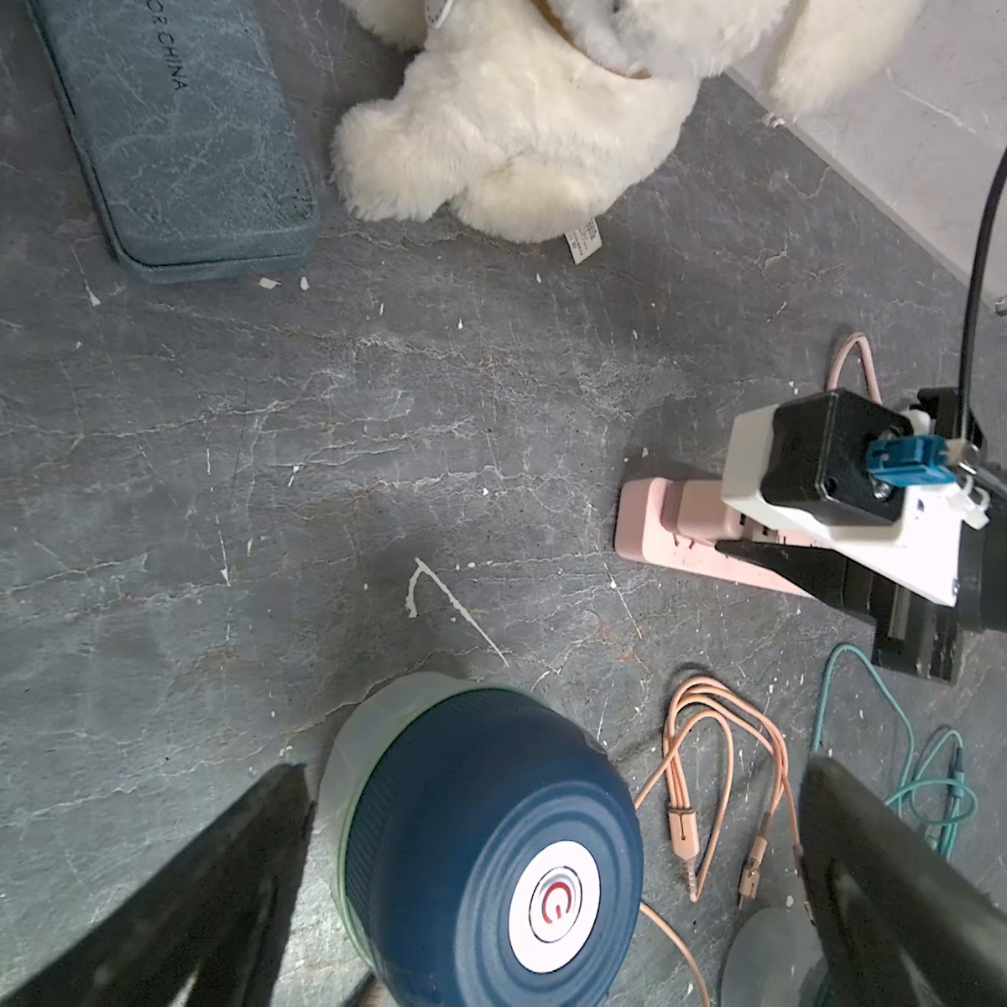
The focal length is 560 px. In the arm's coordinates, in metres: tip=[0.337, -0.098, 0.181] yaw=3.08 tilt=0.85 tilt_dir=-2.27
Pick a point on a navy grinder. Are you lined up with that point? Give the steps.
Navy grinder: pixel (490, 827)
Going straight down, the gripper lands at: (325, 678)
Error right in the image: about 0.018 m
Error up in the image: about -0.024 m
Image right, in the arm's axes = (cos(yaw), sin(yaw)) = (cos(3.08), sin(3.08)) = (-0.998, 0.062)
Image up, in the arm's axes = (-sin(yaw), cos(yaw)) = (-0.062, -0.998)
Move = error right * image right + error up * image up = 0.018 * (-0.998, 0.062) + (-0.024) * (-0.062, -0.998) = (-0.016, 0.025) m
Target = tip + move = (0.337, -0.098) + (-0.016, 0.025) = (0.321, -0.073) m
Distance to move = sqrt((-0.016)^2 + 0.025^2) = 0.030 m
Lined up (within 0.02 m)? 0.030 >= 0.02, so no
